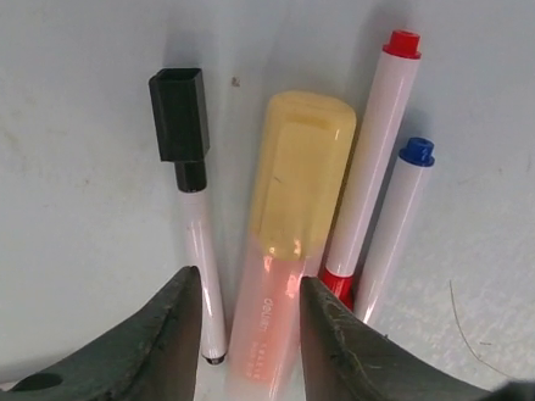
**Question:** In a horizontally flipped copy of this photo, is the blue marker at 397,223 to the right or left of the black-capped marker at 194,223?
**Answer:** left

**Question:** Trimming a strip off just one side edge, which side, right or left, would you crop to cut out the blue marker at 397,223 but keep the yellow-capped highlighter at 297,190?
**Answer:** right

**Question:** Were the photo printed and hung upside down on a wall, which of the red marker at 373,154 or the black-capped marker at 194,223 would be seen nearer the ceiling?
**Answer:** the black-capped marker

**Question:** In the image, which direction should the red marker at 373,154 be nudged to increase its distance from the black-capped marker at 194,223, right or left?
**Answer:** right

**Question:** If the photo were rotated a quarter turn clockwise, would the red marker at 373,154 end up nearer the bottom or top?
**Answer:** bottom

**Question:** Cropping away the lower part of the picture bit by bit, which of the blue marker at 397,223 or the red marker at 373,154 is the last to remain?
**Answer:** the red marker

